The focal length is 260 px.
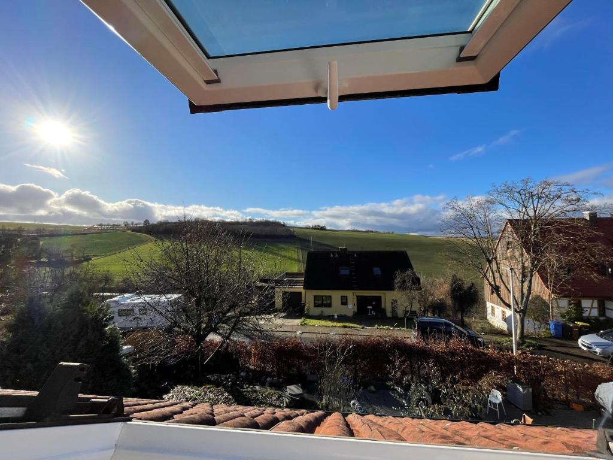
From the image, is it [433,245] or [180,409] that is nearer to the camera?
[180,409]

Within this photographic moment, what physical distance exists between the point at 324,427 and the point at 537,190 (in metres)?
14.7

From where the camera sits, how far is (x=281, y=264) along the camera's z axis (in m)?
12.2

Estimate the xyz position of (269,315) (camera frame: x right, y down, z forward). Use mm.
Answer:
(-1233, 2830, 8617)

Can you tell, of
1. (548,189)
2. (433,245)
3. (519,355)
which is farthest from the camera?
(433,245)

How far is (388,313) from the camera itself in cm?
1816

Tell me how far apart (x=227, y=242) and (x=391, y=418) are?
8326mm

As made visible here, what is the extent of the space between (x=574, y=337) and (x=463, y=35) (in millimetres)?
16638

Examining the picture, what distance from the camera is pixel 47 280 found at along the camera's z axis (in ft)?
28.0

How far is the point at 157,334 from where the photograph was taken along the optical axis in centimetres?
764

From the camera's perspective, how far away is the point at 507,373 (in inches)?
268

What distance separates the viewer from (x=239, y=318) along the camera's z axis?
7.27m

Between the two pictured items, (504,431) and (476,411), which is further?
(476,411)

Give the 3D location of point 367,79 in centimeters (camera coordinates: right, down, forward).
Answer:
(19, -48, 83)

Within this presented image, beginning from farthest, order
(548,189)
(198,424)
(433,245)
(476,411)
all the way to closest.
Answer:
(433,245) → (548,189) → (476,411) → (198,424)

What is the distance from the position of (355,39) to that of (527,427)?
2.22 metres

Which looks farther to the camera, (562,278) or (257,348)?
(562,278)

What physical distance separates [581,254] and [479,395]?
10040 mm

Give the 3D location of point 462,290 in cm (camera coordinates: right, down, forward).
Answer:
(929, 358, 1559)

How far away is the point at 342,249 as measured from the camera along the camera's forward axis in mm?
22234

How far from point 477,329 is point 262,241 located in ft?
58.0

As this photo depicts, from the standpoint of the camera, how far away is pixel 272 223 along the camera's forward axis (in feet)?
99.3

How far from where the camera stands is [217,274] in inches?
301
